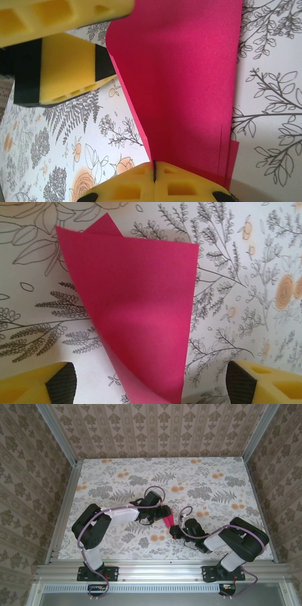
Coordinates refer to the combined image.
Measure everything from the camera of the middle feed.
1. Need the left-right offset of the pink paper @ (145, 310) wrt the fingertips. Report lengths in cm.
Left: 0.3 centimetres
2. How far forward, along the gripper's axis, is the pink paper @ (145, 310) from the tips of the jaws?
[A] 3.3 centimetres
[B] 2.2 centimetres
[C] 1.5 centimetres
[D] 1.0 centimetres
A
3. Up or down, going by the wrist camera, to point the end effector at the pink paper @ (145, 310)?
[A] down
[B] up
B
